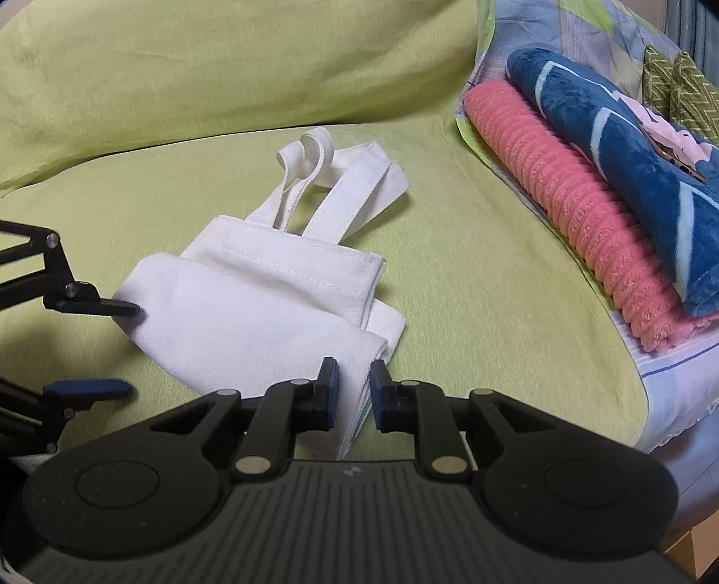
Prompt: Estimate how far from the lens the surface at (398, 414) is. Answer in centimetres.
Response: The distance between the lens and the surface at (398, 414) is 9.6 centimetres.

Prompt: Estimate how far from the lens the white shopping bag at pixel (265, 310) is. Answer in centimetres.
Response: The distance between the lens and the white shopping bag at pixel (265, 310) is 17.0 centimetres.

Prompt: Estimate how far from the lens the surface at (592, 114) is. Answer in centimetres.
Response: The distance between the lens and the surface at (592, 114) is 25.9 centimetres.

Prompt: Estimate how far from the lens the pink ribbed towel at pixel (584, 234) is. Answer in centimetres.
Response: The distance between the lens and the pink ribbed towel at pixel (584, 234) is 26.3 centimetres.

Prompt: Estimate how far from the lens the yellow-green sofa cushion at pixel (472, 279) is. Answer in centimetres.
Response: The distance between the lens and the yellow-green sofa cushion at pixel (472, 279) is 26.8 centimetres.

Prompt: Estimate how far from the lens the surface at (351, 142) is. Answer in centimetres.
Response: The distance between the lens and the surface at (351, 142) is 46.9 centimetres.

